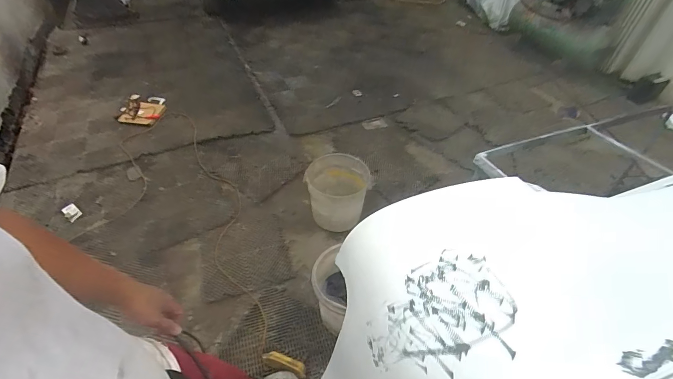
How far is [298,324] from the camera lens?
1416mm

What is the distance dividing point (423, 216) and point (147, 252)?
1511mm

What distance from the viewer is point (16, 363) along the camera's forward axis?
21.8 cm

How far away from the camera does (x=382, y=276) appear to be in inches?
28.06

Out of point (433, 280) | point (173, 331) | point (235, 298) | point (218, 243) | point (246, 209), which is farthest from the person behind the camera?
point (246, 209)

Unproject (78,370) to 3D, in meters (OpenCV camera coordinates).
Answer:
(-0.206, 0.144, 0.265)

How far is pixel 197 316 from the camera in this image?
143.9 cm

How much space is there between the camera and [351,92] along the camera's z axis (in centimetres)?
267.5

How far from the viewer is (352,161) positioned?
5.732 ft

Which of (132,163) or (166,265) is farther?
(132,163)

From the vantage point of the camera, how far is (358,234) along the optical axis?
0.726m

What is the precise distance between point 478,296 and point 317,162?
1.423 meters

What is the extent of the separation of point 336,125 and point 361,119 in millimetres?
187

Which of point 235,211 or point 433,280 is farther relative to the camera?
point 235,211

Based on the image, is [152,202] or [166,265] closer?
[166,265]

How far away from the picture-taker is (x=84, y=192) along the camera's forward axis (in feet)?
6.281

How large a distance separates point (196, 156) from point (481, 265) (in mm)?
1917

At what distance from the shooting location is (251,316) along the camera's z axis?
1.438m

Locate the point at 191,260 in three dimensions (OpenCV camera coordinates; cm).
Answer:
(-71.1, 34.9, 163.2)

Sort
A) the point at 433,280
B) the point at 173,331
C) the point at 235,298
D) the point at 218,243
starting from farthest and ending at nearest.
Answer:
1. the point at 218,243
2. the point at 235,298
3. the point at 173,331
4. the point at 433,280

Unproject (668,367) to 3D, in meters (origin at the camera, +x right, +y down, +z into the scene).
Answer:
(0.391, 0.210, 0.393)

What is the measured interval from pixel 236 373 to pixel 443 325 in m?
0.546

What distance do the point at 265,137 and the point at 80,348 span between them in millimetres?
2162
